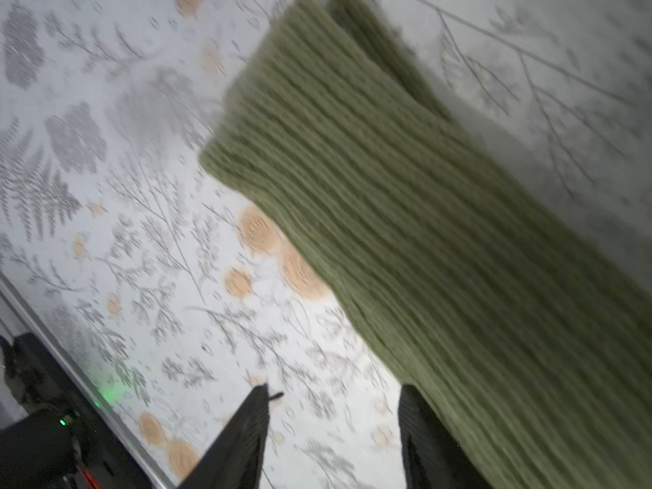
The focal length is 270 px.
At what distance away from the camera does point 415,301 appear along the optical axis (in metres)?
0.131

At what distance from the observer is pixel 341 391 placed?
17.4cm

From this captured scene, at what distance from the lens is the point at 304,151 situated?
13.9 centimetres

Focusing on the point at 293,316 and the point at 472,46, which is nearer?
the point at 472,46

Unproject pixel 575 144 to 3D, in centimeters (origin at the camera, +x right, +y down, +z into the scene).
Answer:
(11.0, -4.1, 11.8)

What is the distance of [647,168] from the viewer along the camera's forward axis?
111mm

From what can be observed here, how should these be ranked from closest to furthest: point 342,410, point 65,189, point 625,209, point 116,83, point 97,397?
point 625,209 → point 342,410 → point 116,83 → point 65,189 → point 97,397

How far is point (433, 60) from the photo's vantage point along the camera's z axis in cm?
13.3

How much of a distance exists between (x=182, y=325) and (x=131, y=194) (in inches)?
4.02

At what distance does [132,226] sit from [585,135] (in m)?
0.286

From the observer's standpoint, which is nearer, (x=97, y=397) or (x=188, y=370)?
(x=188, y=370)

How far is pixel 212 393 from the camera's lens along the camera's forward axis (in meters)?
0.214

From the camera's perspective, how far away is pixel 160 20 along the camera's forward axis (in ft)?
0.605

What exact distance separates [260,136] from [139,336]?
196 millimetres

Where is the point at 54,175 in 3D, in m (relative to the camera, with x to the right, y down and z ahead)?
(-0.234, -0.056, 0.242)

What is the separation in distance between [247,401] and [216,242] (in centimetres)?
12.8

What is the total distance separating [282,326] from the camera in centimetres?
18.3
